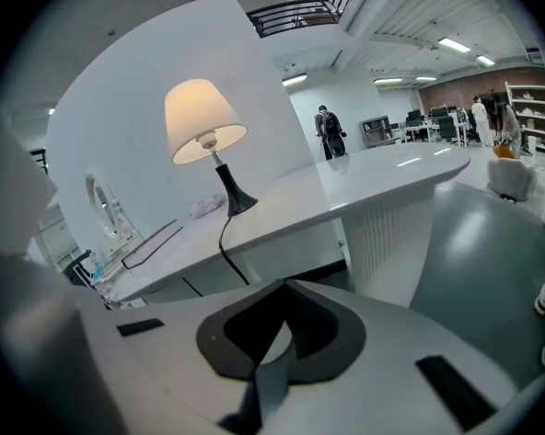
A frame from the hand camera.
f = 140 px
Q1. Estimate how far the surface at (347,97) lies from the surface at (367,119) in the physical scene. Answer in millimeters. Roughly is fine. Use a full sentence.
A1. The surface at (367,119) and the surface at (347,97) sit about 726 millimeters from each other.

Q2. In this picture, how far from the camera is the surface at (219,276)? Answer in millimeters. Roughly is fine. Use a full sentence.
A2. By my estimate, the surface at (219,276) is 406 millimeters from the camera.

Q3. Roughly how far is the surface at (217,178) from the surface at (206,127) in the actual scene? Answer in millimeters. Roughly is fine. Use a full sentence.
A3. distance from the surface at (217,178) to the surface at (206,127) is roughly 471 millimeters

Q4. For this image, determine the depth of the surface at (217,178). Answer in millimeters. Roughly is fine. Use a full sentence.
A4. The camera is separated from the surface at (217,178) by 698 millimeters.

